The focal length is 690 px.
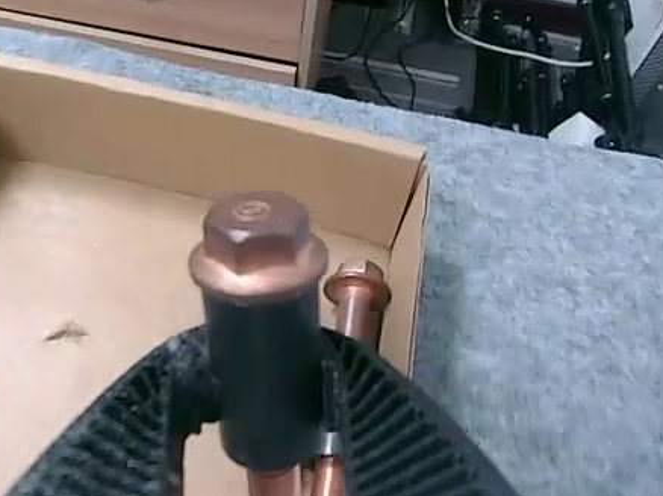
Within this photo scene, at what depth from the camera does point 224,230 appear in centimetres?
10.4

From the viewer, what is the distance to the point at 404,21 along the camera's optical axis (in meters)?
1.422

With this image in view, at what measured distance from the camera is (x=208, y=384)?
116 millimetres

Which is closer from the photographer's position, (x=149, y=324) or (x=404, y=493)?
(x=404, y=493)

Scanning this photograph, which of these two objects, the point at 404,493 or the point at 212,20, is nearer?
the point at 404,493

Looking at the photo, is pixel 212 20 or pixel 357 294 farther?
pixel 212 20

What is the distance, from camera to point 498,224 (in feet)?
0.826

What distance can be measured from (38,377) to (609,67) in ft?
4.013

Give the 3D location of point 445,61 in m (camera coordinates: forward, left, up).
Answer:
(1.364, -0.225, 0.369)

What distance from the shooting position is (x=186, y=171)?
231 millimetres

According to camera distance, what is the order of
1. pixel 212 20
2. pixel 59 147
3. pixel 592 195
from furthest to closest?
pixel 212 20
pixel 592 195
pixel 59 147

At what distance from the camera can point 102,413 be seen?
10.1 cm

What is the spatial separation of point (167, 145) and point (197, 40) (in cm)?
90.3

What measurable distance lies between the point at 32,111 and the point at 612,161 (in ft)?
0.711

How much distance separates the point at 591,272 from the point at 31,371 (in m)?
0.184

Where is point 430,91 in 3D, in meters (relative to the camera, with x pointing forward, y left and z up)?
(1.303, -0.187, 0.296)

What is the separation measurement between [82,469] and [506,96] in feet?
4.159

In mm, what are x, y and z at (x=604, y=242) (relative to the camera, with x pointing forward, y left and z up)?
(251, -98, 2)

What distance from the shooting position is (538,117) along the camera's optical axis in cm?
119.6

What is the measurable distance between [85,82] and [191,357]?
13.1cm

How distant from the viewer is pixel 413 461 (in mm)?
97

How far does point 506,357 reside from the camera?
0.713 ft

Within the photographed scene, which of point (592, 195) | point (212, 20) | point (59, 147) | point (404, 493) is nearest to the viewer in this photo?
point (404, 493)
